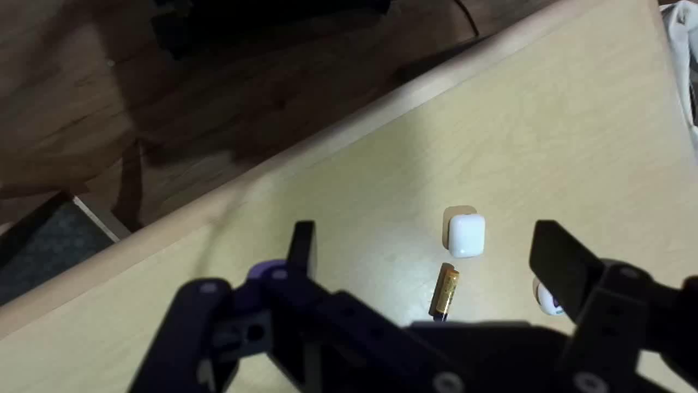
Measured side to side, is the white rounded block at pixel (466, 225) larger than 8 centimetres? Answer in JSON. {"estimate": false}
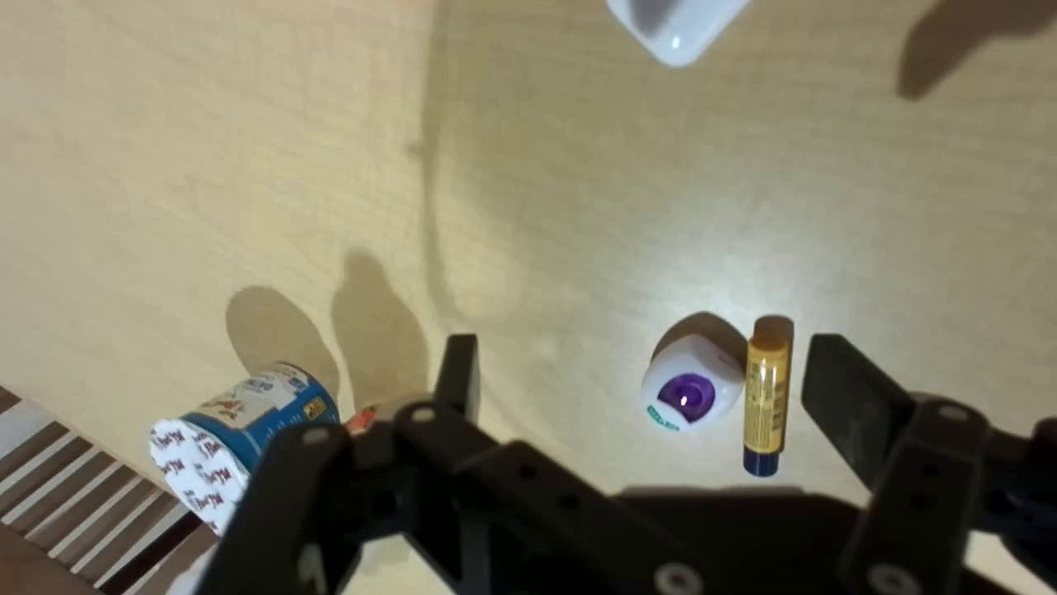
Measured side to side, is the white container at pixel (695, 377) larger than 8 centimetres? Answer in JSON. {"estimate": false}
